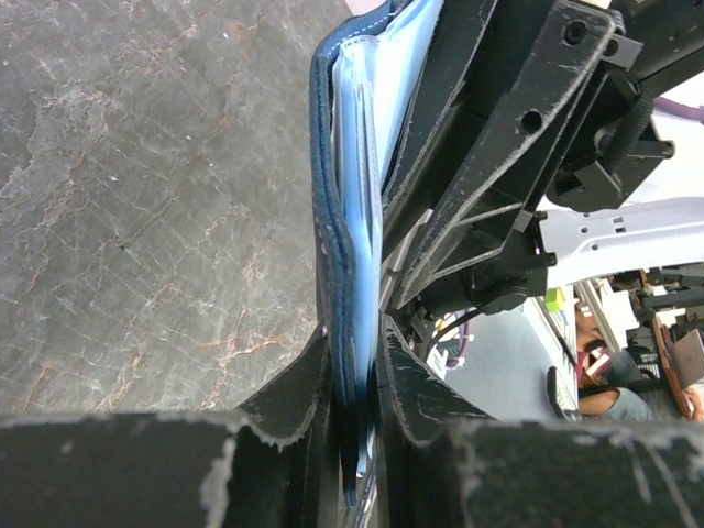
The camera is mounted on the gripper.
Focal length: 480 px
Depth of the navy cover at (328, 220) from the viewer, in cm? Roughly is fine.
The depth is 10 cm.
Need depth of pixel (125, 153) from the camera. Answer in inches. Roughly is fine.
12 in, roughly.
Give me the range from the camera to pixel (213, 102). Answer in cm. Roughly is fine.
Maybe 37 cm.
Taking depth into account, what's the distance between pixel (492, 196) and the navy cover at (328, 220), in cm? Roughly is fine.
Approximately 12 cm.
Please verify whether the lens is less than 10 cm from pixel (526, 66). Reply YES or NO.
NO
